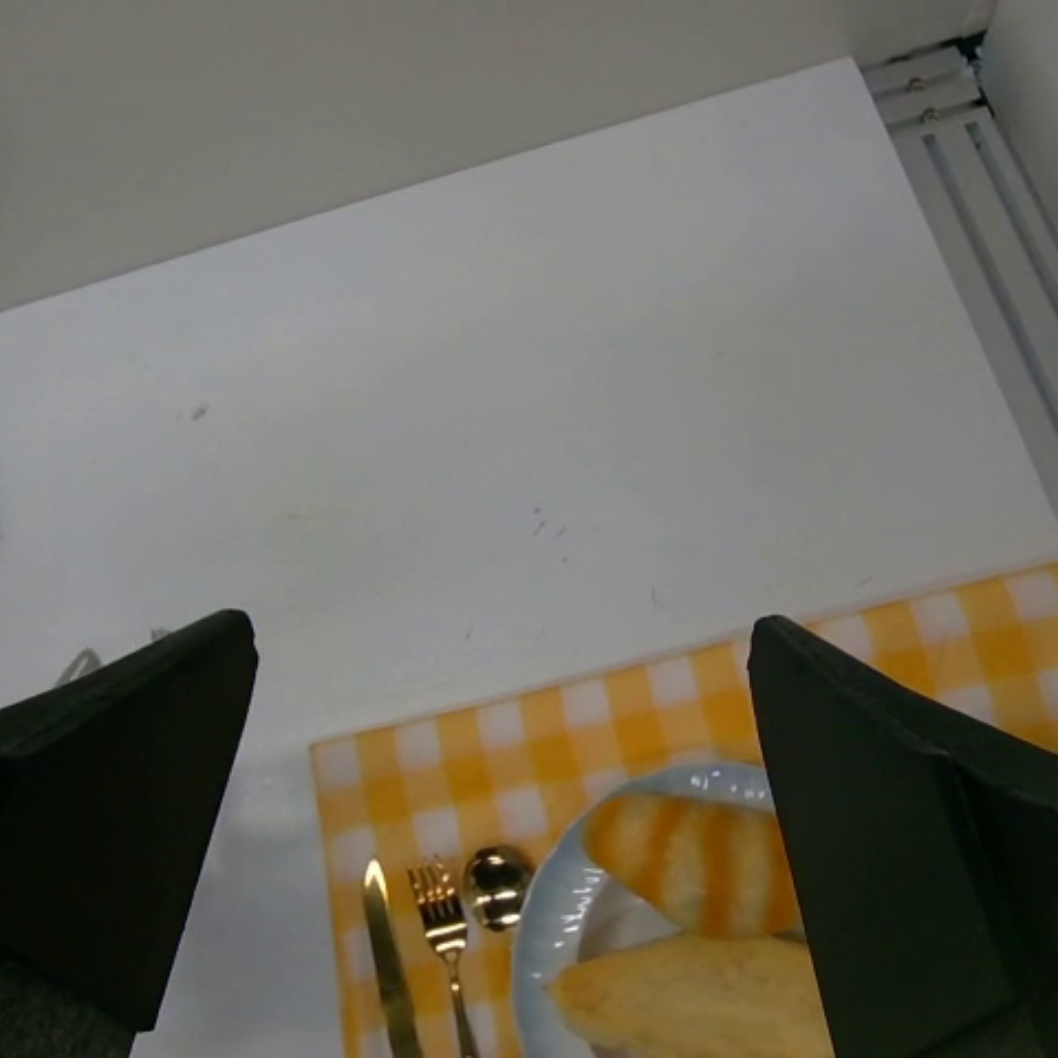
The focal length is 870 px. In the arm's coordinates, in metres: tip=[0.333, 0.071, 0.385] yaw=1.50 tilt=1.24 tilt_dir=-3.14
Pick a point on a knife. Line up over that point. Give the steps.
Knife: at (395, 1001)
Where the gripper would land: (663, 778)
Offset right in the image ~ -0.153 m
Offset up in the image ~ -0.114 m
Image right, in the arm's axes = (cos(yaw), sin(yaw)) = (cos(1.50), sin(1.50)) = (0.071, 0.997)
Image up, in the arm's axes = (-sin(yaw), cos(yaw)) = (-0.997, 0.071)
Move = offset right * image right + offset up * image up = -0.153 * (0.071, 0.997) + (-0.114) * (-0.997, 0.071) = (0.103, -0.161) m
Target = tip + move = (0.333, 0.071) + (0.103, -0.161) = (0.436, -0.090) m
Length of the move = sqrt(0.103**2 + (-0.161)**2) = 0.191 m
Lined up already (within 0.02 m)? 0.191 >= 0.02, so no
